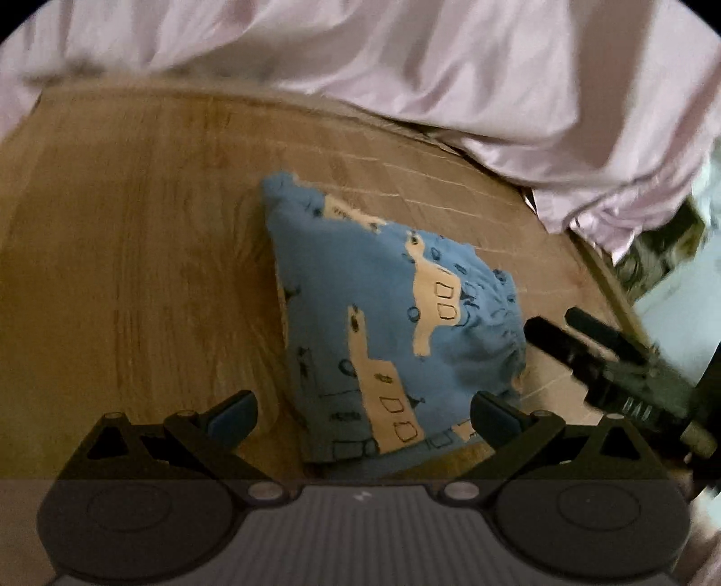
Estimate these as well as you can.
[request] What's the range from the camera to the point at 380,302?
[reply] 188 mm
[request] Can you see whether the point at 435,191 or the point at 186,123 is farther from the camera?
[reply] the point at 435,191
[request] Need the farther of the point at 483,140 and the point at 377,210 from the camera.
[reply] the point at 483,140
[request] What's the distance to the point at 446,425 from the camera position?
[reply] 177 mm
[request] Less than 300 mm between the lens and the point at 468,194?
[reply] no
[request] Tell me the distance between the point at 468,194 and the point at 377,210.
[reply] 208 mm
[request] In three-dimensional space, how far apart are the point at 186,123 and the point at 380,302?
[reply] 261 mm
